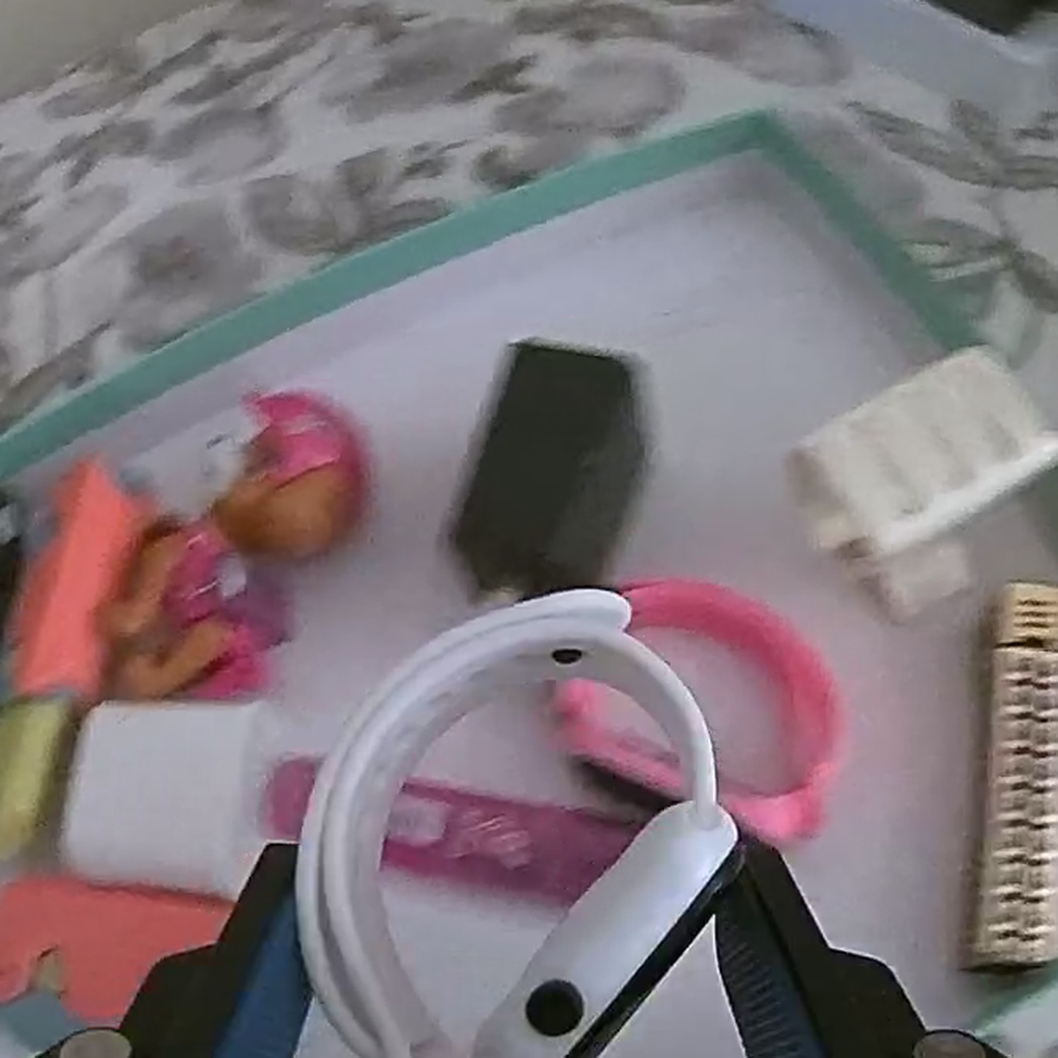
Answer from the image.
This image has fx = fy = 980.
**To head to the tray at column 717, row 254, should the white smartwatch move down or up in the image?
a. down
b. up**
b.

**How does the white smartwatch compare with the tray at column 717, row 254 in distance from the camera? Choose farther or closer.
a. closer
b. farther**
a.

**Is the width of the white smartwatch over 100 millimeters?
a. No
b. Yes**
a.

